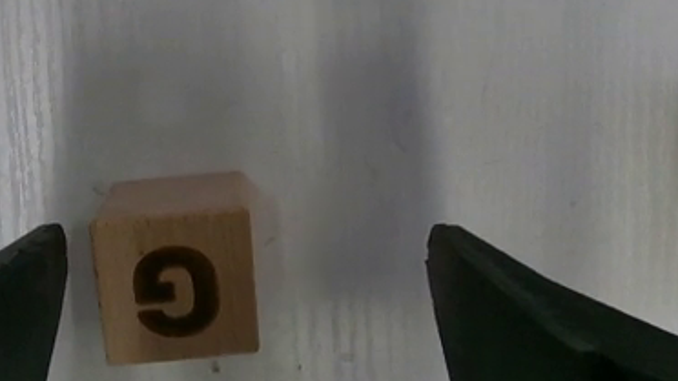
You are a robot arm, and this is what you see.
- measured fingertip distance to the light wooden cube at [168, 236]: 2.3 cm
